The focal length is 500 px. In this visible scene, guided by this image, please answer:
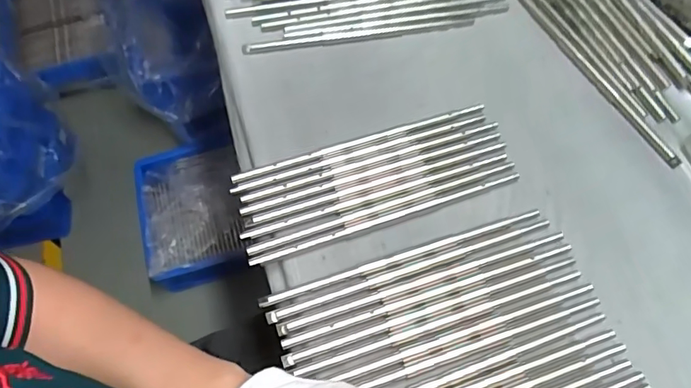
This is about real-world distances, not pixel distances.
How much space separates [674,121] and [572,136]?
0.086 meters

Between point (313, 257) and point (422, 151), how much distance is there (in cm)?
12.1

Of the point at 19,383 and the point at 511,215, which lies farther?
the point at 511,215

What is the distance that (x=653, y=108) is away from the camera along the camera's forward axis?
16.30 inches

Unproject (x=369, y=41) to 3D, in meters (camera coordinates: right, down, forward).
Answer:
(0.022, -0.140, 0.459)

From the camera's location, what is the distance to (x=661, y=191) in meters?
0.386

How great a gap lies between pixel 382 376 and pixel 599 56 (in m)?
0.330

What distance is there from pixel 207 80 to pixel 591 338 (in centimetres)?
96.2

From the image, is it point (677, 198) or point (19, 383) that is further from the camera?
point (677, 198)

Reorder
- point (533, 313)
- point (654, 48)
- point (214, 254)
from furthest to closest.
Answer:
point (214, 254), point (654, 48), point (533, 313)

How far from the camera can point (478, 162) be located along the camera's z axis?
0.395 m

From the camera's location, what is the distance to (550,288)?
34.8 cm

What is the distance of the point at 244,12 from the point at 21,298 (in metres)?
0.308

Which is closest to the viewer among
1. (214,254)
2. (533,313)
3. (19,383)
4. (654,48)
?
(19,383)

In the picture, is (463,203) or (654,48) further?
(654,48)

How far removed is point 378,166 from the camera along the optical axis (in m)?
0.394

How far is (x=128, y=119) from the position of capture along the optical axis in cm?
122.4

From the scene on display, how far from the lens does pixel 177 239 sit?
1.040 m

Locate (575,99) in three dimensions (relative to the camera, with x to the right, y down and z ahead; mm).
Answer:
(191, -79, 415)

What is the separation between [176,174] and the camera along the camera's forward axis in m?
1.154

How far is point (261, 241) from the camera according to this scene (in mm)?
367

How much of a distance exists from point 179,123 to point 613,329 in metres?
0.994

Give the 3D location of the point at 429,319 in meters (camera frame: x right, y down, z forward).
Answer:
(0.056, 0.085, 0.338)
